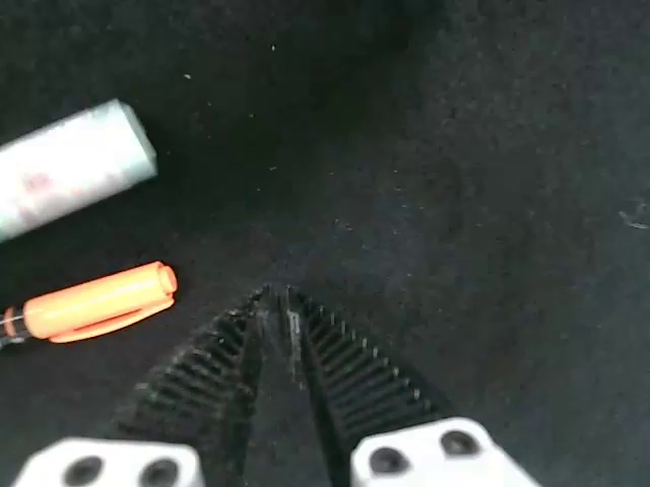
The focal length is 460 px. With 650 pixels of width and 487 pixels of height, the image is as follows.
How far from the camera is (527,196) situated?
0.577 ft

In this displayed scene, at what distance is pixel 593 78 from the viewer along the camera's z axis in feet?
0.56

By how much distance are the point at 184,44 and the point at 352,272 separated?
0.313 feet

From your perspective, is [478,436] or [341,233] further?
[341,233]

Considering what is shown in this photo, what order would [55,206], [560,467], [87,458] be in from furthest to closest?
1. [560,467]
2. [55,206]
3. [87,458]

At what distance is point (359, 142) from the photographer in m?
0.16

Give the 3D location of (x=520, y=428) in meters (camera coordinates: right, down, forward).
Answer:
(0.087, 0.082, 0.201)

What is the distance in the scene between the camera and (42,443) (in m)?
0.16

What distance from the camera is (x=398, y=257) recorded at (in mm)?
173

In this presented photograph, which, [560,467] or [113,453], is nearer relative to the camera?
[113,453]

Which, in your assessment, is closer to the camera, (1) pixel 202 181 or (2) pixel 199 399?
(2) pixel 199 399

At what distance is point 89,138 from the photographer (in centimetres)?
13.9

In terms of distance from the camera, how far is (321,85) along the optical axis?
0.15 meters

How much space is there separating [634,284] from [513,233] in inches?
2.35

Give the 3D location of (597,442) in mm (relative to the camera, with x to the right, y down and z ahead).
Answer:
(127, 93, 211)

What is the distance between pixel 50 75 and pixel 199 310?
88 mm

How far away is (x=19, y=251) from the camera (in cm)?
15.0

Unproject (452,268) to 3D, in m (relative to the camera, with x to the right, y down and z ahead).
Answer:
(0.051, 0.011, 0.178)

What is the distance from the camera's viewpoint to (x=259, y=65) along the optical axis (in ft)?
0.49

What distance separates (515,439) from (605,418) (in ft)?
0.15

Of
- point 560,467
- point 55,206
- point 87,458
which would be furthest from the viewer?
point 560,467

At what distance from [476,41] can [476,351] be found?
11.8cm

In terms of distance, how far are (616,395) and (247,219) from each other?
0.18m
